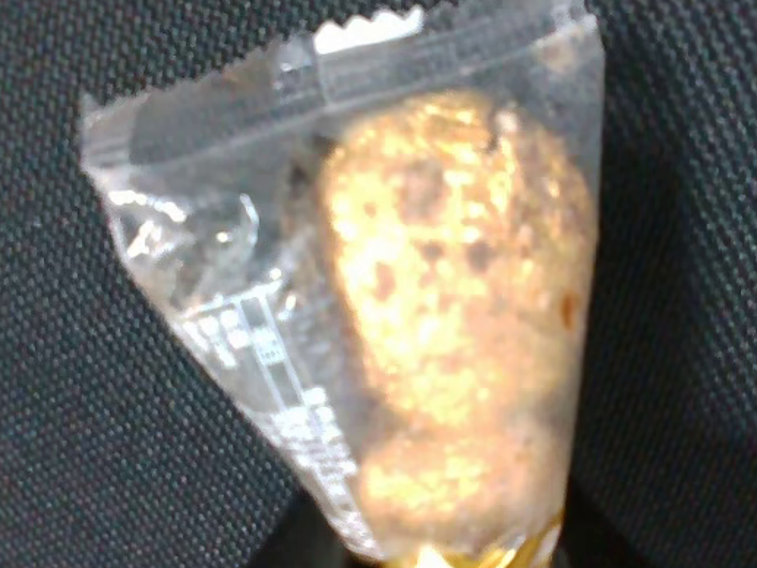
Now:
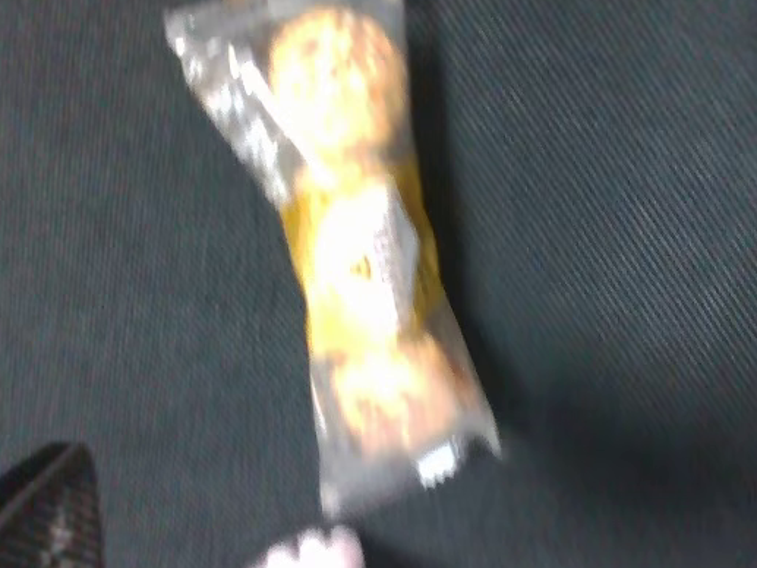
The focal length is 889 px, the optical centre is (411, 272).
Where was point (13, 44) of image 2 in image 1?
out of view
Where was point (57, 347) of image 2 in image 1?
out of view
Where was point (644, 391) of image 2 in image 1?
out of view
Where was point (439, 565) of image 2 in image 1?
out of view
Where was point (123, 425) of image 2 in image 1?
out of view
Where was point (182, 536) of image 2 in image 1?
out of view
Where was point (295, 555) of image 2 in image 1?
out of view
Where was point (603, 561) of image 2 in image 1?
out of view
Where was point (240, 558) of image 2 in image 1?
out of view
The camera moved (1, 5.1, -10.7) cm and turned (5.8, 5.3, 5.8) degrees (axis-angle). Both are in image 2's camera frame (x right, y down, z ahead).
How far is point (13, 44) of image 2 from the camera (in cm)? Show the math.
Same point in image 1: out of view, so can't triangulate
Estimated depth ~ 23.3 cm
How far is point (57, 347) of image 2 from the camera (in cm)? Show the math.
Same point in image 1: out of view, so can't triangulate
Estimated depth ~ 25.8 cm
